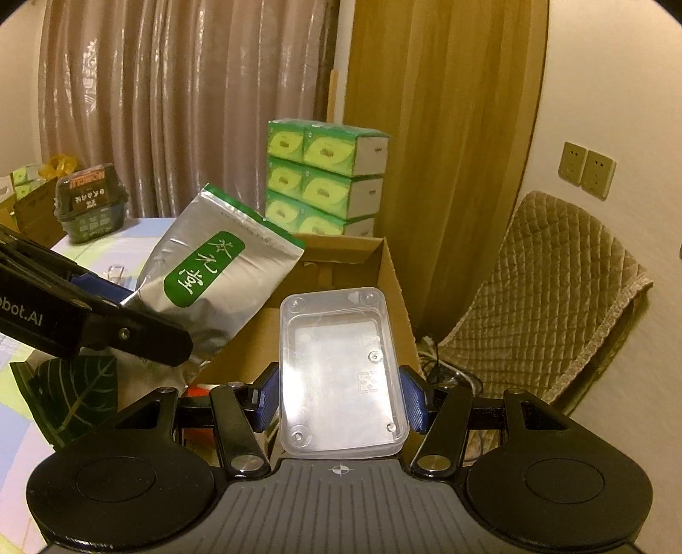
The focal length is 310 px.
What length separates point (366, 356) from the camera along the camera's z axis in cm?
13.3

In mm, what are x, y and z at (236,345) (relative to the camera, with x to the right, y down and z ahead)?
(-136, 71, 416)

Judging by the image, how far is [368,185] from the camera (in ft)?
1.847

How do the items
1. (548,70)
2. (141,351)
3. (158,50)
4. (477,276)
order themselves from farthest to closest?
1. (158,50)
2. (477,276)
3. (548,70)
4. (141,351)

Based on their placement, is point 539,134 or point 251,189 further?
point 251,189

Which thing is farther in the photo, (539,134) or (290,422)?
(539,134)

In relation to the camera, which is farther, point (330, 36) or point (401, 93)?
point (330, 36)

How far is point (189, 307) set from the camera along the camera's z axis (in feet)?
0.489

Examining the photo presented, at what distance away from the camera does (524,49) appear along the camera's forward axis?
1.726 ft

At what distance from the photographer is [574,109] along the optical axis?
19.43 inches

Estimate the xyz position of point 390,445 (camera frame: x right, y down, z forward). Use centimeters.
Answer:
(2.0, 5.8, 11.1)

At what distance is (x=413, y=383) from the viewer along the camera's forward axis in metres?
0.111

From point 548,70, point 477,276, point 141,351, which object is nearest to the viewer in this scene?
point 141,351

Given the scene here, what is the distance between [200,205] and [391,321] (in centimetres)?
23.5

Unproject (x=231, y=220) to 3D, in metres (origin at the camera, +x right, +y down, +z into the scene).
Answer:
(-0.066, -0.045, 0.188)

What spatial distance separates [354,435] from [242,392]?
0.151ft

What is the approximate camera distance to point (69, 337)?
7.8cm

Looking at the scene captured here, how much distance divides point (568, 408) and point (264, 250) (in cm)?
68.7

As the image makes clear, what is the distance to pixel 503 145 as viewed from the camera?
2.234 feet

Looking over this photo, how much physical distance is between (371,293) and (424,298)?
828mm

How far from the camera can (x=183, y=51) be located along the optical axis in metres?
1.065

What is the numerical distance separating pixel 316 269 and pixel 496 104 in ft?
2.084

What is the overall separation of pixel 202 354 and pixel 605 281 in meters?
0.589
